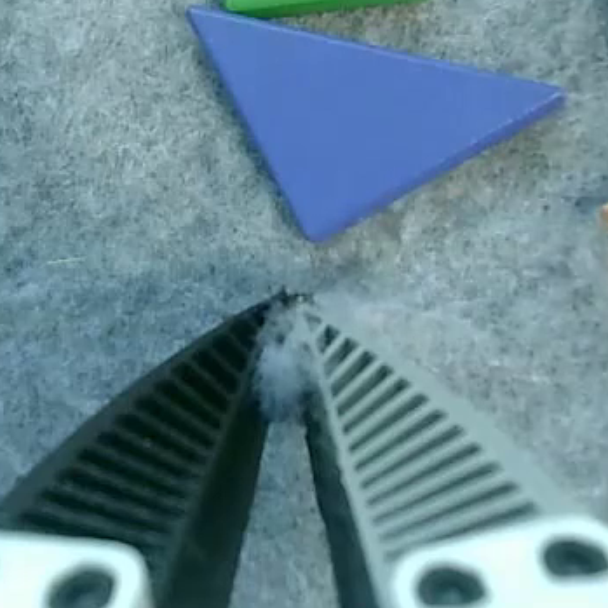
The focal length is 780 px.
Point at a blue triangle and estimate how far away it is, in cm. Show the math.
Location: (354, 124)
Opposite edges: (336, 232), (377, 47)
Size in the image = sqrt((377 - 336)^2 + (232 - 47)^2) = 189 px
Physical size: about 3.1 cm
Depth = focal length * physical size / size in the image = 780 * 3.1 / 189 = 12.8 cm
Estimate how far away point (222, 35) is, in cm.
13.2
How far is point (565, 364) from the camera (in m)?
0.125
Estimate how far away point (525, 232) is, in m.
0.128
